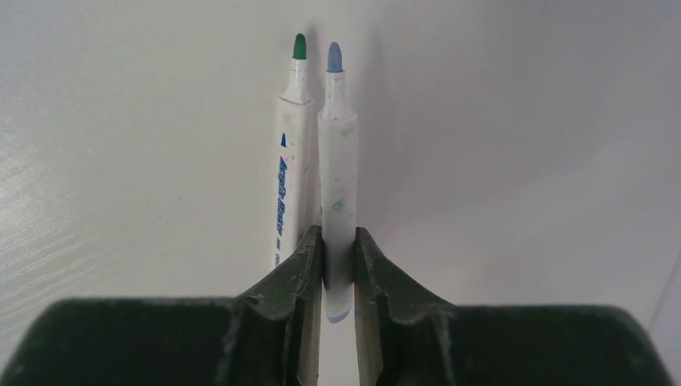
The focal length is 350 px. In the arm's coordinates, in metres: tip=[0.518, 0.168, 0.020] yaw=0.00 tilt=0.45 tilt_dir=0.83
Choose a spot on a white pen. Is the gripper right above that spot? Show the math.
White pen: pixel (336, 118)
Spot straight below the gripper: (335, 223)
Error right in the image ≈ -0.007 m
Error up in the image ≈ 0.058 m
Image right, in the arm's axes = (cos(yaw), sin(yaw)) = (cos(0.00), sin(0.00)) = (1.000, 0.000)
Image up, in the arm's axes = (-sin(yaw), cos(yaw)) = (0.000, 1.000)
Move = error right × image right + error up × image up = -0.007 × (1.000, 0.000) + 0.058 × (0.000, 1.000) = (-0.007, 0.058) m
Goal = tip + move = (0.518, 0.168) + (-0.007, 0.058) = (0.511, 0.226) m
Length of the move = √((-0.007)² + 0.058²) = 0.058 m
Lined up (within 0.02 m)? 0.058 ≥ 0.02, so no
